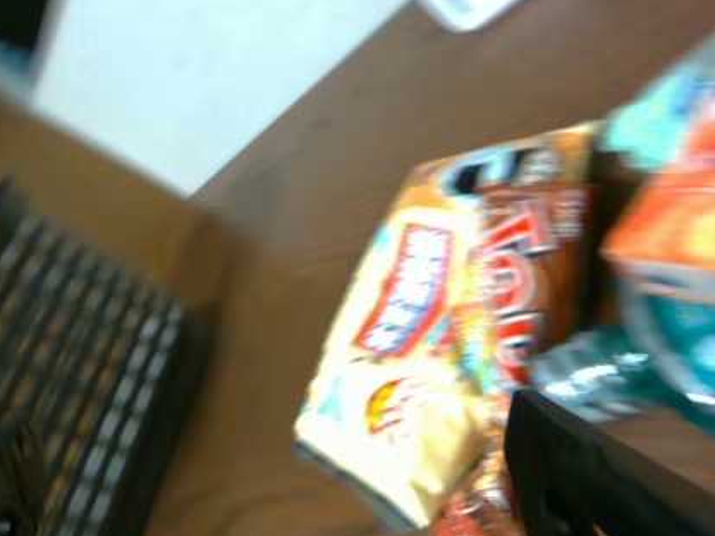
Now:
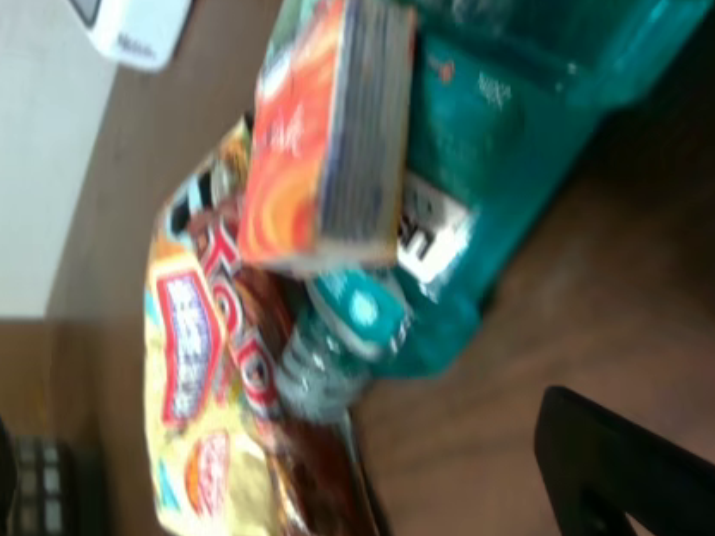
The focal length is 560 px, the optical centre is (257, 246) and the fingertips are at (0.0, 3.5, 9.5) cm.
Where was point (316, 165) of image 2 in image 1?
out of view
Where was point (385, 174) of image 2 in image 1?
out of view
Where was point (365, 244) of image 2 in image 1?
out of view
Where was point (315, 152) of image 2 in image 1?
out of view
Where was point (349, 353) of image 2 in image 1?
[659, 382]
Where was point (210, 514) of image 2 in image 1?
[389, 446]
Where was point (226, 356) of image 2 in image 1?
[456, 320]
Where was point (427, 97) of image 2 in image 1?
out of view
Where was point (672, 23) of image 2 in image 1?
out of view
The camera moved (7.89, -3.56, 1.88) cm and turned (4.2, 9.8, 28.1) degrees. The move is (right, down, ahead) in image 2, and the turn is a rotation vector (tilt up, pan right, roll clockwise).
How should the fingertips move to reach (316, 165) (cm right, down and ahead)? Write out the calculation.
Same point in image 1: out of view, so can't triangulate
Depth ≈ 13.6 cm
Right of the camera = (x − centre x) × depth ÷ focal length = (316 − 257) × 13.6 ÷ 560 = 1.4 cm
Down from the camera = (y − centre y) × depth ÷ focal length = (165 − 246) × 13.6 ÷ 560 = -2.0 cm
Offset = (right, down, depth) − fingertips = (1.4, -2.0, 13.6) − (0.0, 3.5, 9.5) = (1.4, -5.5, 4.1) cm
Is that point where the fingertips would close? no
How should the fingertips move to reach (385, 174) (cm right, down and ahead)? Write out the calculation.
Same point in image 1: out of view, so can't triangulate
Depth ≈ 13.8 cm
Right of the camera = (x − centre x) × depth ÷ focal length = (385 − 257) × 13.8 ÷ 560 = 3.2 cm
Down from the camera = (y − centre y) × depth ÷ focal length = (174 − 246) × 13.8 ÷ 560 = -1.8 cm
Offset = (right, down, depth) − fingertips = (3.2, -1.8, 13.8) − (0.0, 3.5, 9.5) = (3.2, -5.3, 4.3) cm
Is that point where the fingertips would close? no
